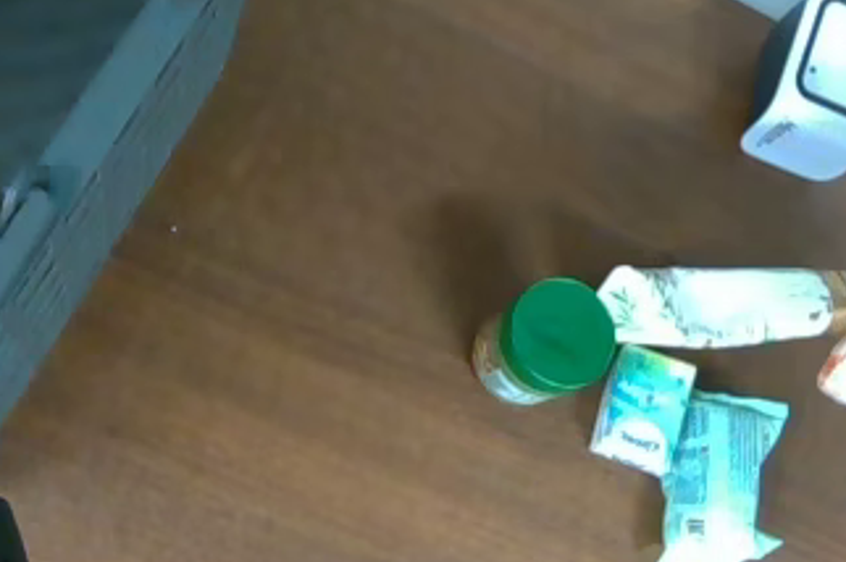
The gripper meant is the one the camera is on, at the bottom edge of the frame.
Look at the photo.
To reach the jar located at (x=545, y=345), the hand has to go right.
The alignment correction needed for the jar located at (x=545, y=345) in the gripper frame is 0.053 metres right and 0.203 metres down.
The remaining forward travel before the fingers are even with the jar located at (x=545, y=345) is 0.353 metres.
